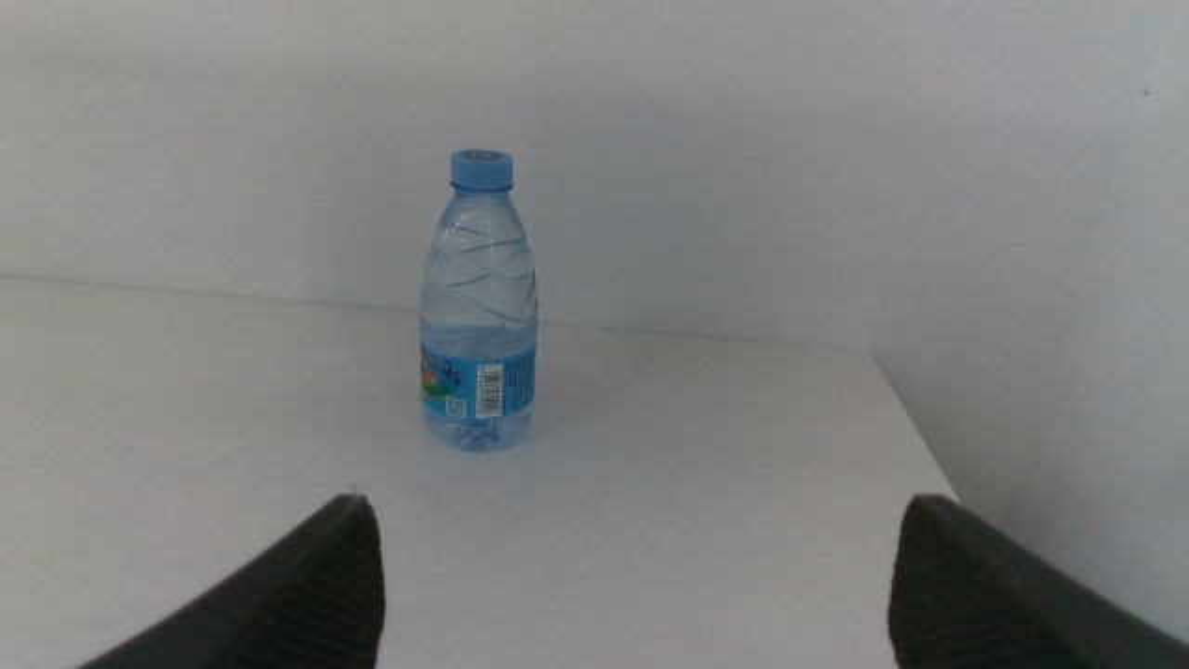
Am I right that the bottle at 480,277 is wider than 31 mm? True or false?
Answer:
True
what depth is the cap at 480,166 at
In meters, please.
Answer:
0.425
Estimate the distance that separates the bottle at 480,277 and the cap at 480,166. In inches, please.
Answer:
2.3
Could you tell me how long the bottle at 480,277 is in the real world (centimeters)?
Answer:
16.8
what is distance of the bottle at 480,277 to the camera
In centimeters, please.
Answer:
44.1
